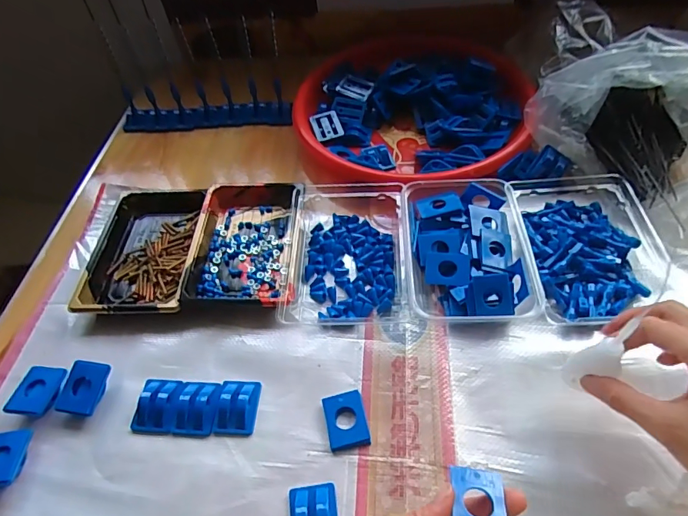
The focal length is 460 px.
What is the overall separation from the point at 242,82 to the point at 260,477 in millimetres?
493

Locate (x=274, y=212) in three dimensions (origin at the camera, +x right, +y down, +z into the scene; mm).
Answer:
(-81, -53, 528)

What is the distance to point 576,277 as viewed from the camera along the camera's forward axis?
425mm

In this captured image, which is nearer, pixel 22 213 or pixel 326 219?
pixel 326 219

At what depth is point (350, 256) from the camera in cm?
47.3

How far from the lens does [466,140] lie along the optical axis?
54.6 centimetres

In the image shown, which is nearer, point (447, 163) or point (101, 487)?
point (101, 487)

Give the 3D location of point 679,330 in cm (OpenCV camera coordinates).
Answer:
(21.0, 4.5, 28.6)

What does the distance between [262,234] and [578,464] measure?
358 mm

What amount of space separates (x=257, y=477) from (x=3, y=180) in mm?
1097

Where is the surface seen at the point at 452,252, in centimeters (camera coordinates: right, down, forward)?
(10.5, -0.6, 44.1)

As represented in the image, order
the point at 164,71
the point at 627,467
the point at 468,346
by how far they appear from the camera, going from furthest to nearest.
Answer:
the point at 164,71 → the point at 468,346 → the point at 627,467

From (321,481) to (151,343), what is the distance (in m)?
0.20

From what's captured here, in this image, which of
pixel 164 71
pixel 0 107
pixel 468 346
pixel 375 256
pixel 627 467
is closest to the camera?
pixel 627 467

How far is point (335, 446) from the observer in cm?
35.8

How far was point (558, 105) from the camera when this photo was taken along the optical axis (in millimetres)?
518

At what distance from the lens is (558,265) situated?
426 millimetres

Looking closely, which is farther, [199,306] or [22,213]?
[22,213]

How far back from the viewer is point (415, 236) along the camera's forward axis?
452 mm

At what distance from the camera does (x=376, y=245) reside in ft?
1.56

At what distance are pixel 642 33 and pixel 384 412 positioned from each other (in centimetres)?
48.0

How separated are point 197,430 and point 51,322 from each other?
200 millimetres

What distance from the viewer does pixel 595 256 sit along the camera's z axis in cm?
43.7
